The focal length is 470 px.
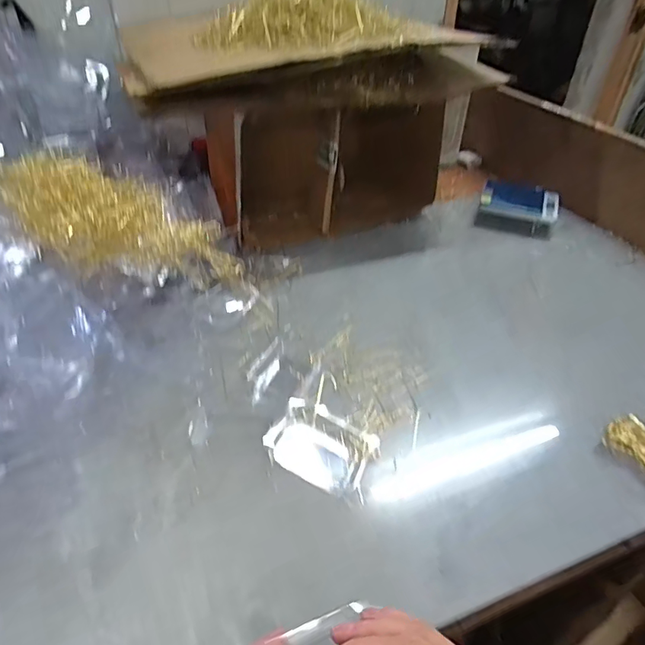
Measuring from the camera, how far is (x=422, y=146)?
0.798 metres

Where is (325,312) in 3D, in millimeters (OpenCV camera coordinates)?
(4, -14, 618)

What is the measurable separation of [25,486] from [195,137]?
77.1cm

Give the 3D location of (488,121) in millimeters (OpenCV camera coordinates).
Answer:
(377, -456, 1069)

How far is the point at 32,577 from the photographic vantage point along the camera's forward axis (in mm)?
353

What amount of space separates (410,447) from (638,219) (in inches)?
27.57

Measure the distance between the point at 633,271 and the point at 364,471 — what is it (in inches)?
22.05

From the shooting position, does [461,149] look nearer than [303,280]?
No

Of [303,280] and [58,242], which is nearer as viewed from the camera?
[58,242]

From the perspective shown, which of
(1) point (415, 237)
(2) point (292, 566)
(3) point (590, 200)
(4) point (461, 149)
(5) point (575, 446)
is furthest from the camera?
(4) point (461, 149)

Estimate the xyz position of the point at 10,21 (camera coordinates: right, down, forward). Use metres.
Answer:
(-0.556, -0.538, 0.841)

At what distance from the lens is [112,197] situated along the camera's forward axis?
0.481 metres

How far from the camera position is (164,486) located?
41.5 centimetres

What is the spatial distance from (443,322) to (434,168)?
0.340 meters

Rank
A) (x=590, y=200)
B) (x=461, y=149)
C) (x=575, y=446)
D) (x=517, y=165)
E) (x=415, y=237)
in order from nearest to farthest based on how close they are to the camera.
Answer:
1. (x=575, y=446)
2. (x=415, y=237)
3. (x=590, y=200)
4. (x=517, y=165)
5. (x=461, y=149)

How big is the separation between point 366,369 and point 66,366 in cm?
30.4

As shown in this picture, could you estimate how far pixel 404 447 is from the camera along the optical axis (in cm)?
45.2

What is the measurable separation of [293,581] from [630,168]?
2.759 ft

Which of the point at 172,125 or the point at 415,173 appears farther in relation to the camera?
the point at 172,125

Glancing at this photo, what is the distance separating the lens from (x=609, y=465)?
0.444m

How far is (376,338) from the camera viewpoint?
0.574m

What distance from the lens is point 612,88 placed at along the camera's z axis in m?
1.738

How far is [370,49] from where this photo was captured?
627 millimetres
